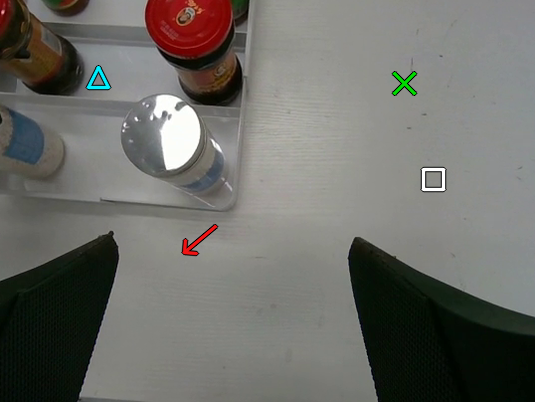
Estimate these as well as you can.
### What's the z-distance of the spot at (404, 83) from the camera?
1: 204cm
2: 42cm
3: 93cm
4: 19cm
2

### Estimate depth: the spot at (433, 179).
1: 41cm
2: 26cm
1

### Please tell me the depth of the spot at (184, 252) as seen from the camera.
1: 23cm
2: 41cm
2

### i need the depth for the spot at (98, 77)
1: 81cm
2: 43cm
2

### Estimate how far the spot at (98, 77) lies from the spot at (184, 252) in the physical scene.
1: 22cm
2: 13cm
1

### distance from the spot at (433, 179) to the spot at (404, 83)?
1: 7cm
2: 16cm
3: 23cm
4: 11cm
4

